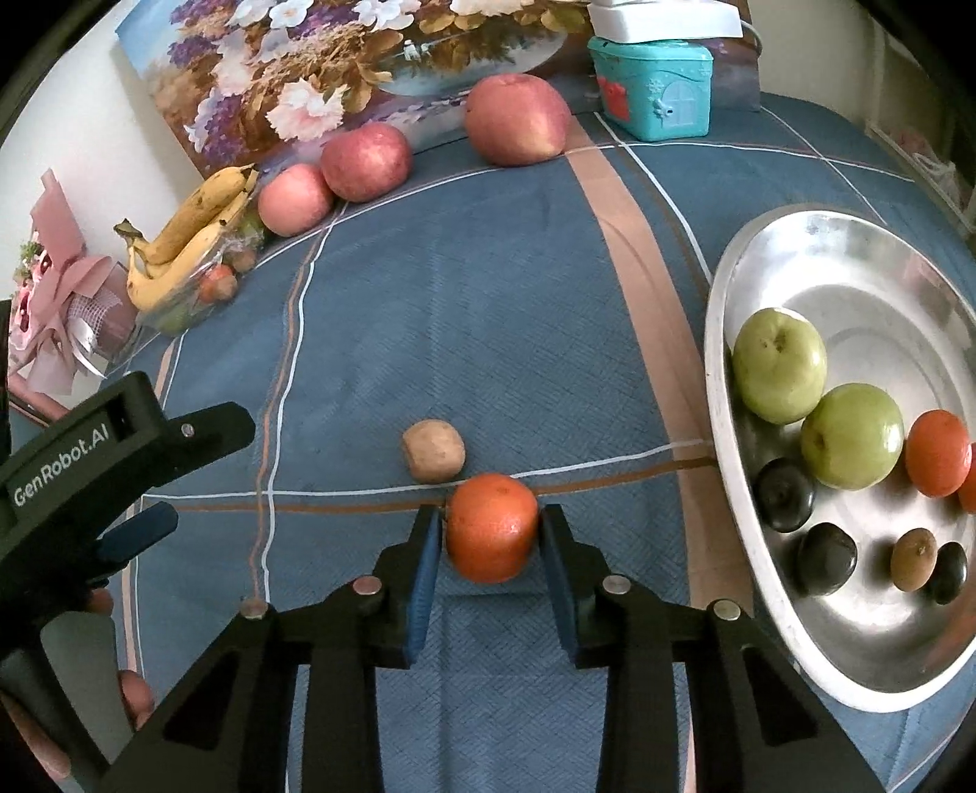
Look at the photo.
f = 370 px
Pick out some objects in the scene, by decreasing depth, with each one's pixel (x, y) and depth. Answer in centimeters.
red apple: [299, 197]; 25.2 cm
red apple: [365, 163]; 23.1 cm
red apple: [511, 119]; 18.7 cm
small brown nut: [434, 451]; 14.0 cm
black oval fruit: [784, 491]; 9.3 cm
green fruit: [779, 362]; 8.7 cm

